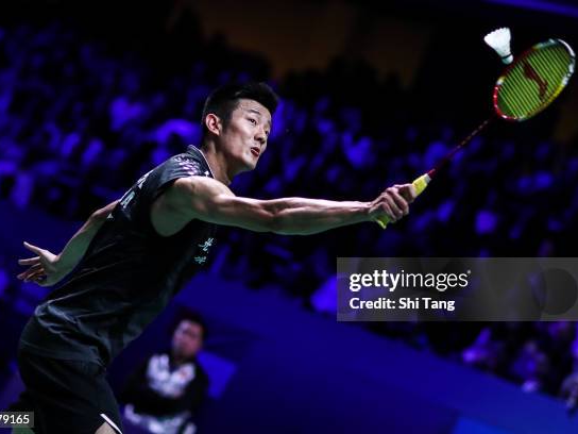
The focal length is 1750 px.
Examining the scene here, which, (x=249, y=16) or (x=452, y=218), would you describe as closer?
(x=452, y=218)

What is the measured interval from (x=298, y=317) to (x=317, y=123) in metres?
4.27

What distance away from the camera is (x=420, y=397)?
32.2ft

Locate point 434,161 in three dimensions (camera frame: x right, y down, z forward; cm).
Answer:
(115, -44, 1384)

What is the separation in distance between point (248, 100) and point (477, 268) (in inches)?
200

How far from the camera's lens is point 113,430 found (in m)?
5.26

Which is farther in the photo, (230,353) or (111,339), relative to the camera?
(230,353)

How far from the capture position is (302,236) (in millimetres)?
11821

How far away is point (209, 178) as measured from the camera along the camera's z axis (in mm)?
5131

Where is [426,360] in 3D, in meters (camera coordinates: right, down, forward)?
(0.79, 0.82, 10.02)

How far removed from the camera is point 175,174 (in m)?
5.13

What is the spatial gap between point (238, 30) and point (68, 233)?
13.7 meters

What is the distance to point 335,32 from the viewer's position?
76.3 feet

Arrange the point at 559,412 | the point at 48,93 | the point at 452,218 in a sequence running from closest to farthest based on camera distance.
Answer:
the point at 559,412 → the point at 452,218 → the point at 48,93

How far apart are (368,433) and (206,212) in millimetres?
5198

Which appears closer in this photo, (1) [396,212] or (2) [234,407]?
(1) [396,212]

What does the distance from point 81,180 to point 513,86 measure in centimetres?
669

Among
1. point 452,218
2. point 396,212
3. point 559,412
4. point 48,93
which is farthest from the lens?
point 48,93

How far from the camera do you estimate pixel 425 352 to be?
396 inches

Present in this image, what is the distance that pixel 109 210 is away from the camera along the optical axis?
618cm

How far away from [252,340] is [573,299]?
2.06 metres

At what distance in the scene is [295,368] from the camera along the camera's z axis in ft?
33.7

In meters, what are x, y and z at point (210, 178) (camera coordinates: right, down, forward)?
(-0.23, -0.12, 5.26)
